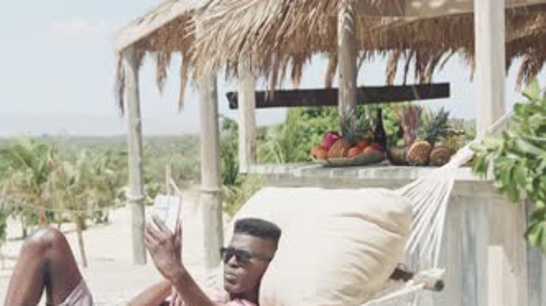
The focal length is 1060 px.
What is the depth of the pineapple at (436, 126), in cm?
388.5
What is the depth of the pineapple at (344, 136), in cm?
402.3
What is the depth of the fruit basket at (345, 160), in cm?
394.6
